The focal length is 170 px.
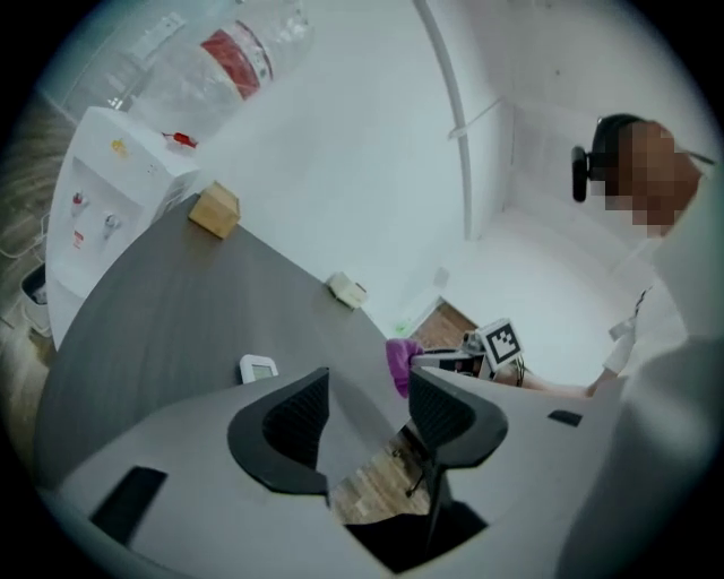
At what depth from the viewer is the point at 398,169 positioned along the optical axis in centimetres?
80.6

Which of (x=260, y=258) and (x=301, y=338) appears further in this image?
(x=260, y=258)

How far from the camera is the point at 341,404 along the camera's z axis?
10.93 inches

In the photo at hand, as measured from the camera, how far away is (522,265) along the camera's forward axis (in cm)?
156.7

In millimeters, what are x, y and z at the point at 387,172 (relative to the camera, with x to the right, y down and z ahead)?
(118, -600, 786)

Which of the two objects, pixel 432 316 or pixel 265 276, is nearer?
pixel 265 276

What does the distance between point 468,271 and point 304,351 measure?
203.5 centimetres

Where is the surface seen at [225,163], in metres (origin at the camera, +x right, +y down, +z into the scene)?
(-0.475, -0.425, 0.408)

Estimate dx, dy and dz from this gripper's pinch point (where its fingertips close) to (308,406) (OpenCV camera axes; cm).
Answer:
(-4.0, 1.3, -2.8)

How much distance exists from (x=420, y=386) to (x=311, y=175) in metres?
0.776

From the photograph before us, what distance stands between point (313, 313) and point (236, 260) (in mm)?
272

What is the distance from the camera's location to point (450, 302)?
5.900 ft

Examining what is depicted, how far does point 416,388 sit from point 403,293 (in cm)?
155.6

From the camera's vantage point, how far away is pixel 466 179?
113.9 cm

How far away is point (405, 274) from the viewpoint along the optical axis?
144.4 cm

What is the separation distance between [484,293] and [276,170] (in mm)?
2076

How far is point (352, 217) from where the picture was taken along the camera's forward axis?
0.843 meters

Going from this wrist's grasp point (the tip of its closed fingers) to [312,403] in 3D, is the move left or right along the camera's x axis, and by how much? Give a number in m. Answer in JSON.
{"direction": "left", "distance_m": 0.038}

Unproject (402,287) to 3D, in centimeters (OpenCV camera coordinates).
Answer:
(34.4, 0.3, 154.0)

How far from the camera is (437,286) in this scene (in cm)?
191.3

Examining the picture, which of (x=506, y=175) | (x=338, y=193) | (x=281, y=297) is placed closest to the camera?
(x=281, y=297)

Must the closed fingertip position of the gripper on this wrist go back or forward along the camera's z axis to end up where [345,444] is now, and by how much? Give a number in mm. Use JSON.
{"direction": "forward", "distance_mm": 90}

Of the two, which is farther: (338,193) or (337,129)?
(338,193)

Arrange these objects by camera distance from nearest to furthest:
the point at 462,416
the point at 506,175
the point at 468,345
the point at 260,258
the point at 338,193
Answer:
the point at 462,416, the point at 468,345, the point at 260,258, the point at 338,193, the point at 506,175

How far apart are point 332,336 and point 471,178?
1.542 meters

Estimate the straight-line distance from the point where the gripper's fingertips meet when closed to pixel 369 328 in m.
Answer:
0.887

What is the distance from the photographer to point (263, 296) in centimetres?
35.8
